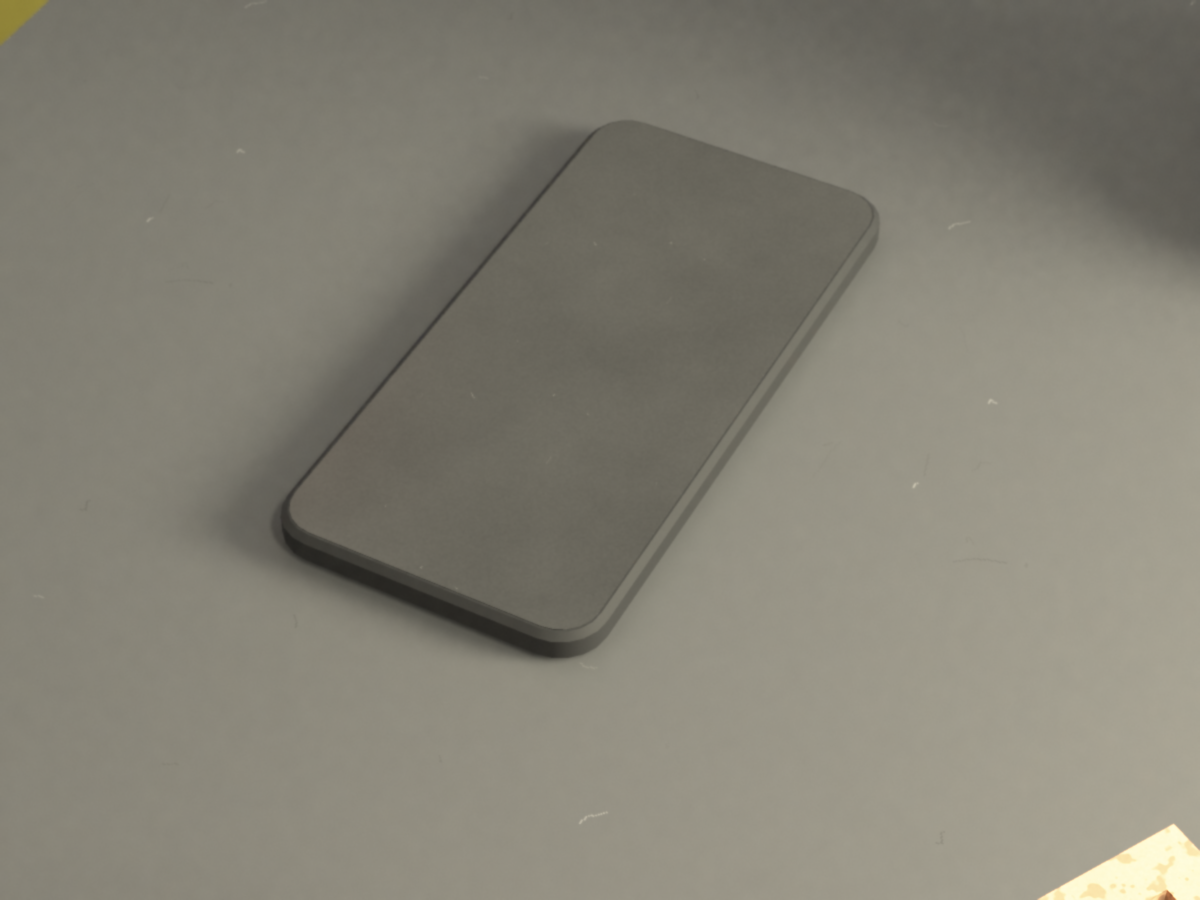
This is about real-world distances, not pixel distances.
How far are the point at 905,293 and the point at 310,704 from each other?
0.180 m

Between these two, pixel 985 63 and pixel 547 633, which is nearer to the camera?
pixel 547 633

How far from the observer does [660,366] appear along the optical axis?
23.83 inches

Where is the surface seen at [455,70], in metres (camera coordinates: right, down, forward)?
(-0.037, -0.097, 0.694)

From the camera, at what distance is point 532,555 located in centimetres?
56.5

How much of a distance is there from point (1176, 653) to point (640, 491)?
116 millimetres

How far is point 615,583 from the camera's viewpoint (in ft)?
1.836

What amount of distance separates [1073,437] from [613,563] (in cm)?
11.2

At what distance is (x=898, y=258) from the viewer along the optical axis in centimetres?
64.4

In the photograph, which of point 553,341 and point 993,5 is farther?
point 993,5

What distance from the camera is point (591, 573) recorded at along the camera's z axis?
0.561 metres

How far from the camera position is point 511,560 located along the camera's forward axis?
1.850 feet

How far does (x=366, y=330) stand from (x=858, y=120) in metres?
0.142

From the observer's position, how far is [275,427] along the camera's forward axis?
603 millimetres

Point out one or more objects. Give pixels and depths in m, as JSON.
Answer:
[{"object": "phone", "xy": [583, 388], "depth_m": 0.600}]

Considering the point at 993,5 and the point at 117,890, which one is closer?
the point at 117,890

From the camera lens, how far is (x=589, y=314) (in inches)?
24.29

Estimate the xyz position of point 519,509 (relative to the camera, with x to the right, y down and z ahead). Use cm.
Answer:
(-1.7, 1.3, 57.4)
